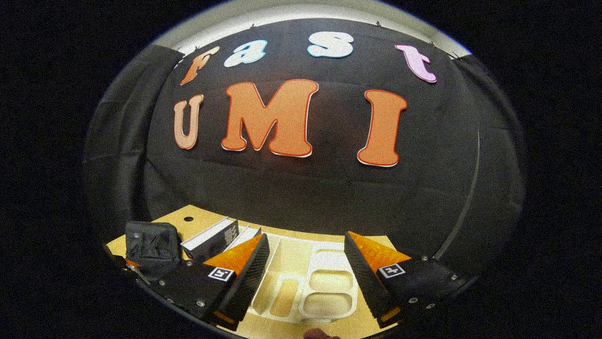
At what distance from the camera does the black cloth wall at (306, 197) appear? I'd say 54 centimeters.
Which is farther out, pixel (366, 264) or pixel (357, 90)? Pixel (357, 90) is farther.
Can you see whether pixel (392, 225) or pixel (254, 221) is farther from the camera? I think pixel (254, 221).
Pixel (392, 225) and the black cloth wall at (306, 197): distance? 40 centimeters
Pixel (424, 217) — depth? It's roughly 48 centimeters from the lens.
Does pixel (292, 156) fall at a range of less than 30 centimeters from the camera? no
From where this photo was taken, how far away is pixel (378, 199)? 50 centimeters.
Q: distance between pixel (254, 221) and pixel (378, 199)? About 53 centimeters, straight-line.
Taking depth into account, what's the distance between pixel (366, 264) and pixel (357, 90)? Straight line: 52 centimeters.
